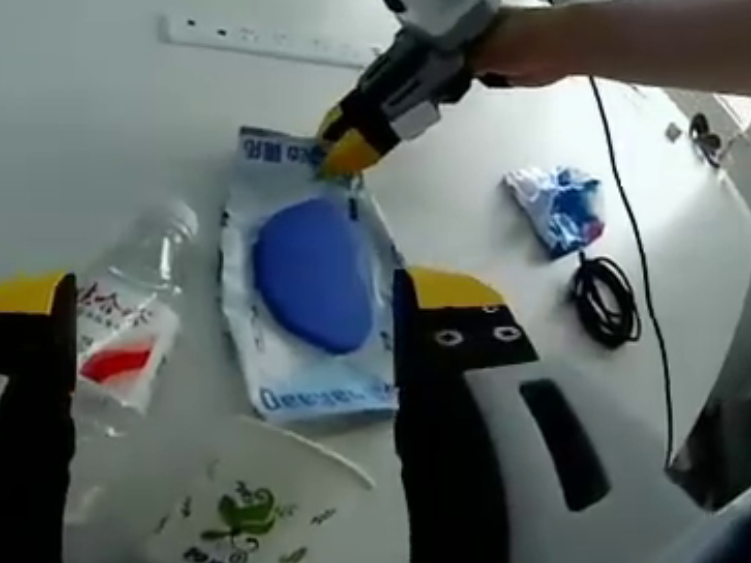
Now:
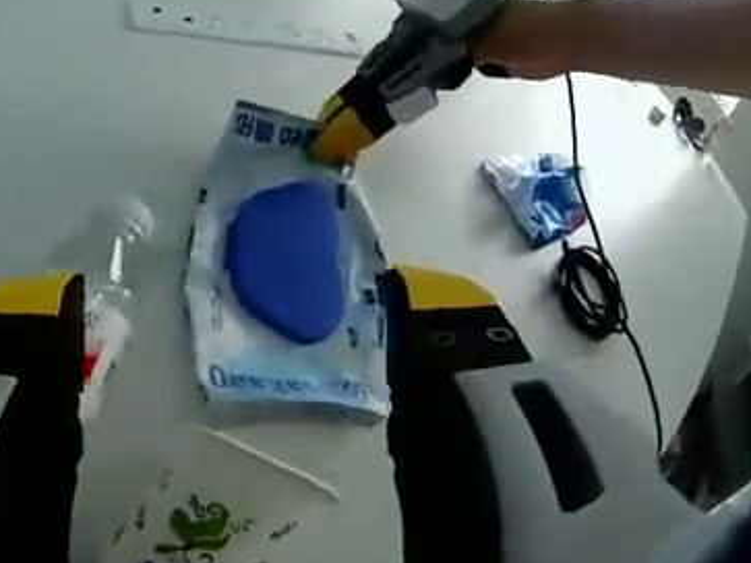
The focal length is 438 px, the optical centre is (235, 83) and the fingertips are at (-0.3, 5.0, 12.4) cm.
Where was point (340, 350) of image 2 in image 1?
[374, 355]
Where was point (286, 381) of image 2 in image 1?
[332, 393]
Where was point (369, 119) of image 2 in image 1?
[374, 137]
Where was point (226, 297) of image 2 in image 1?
[263, 315]
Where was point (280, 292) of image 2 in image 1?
[311, 306]
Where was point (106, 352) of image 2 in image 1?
[158, 347]
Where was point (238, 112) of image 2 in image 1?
[244, 138]
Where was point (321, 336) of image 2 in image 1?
[356, 345]
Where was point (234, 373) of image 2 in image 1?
[284, 394]
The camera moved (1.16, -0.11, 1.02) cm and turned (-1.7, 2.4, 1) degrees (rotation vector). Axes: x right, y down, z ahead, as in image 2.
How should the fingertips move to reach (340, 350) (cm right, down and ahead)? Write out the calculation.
Same point in image 1: (374, 355)
Lens distortion: too large to triangulate
Depth ≈ 20.9 cm
Right of the camera ≈ 5.9 cm
Down from the camera ≈ 15.1 cm
From the fingertips = (right, down, depth) − fingertips = (5.9, 15.1, 20.9) − (-0.3, 5.0, 12.4) = (6.2, 10.1, 8.5) cm
Is that point where the fingertips would close? no
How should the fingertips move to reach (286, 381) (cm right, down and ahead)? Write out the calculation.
Same point in image 1: (332, 393)
Lens distortion: too large to triangulate
Depth ≈ 18.3 cm
Right of the camera ≈ 2.6 cm
Down from the camera ≈ 15.1 cm
From the fingertips = (right, down, depth) − fingertips = (2.6, 15.1, 18.3) − (-0.3, 5.0, 12.4) = (2.9, 10.1, 5.9) cm
Is that point where the fingertips would close? no
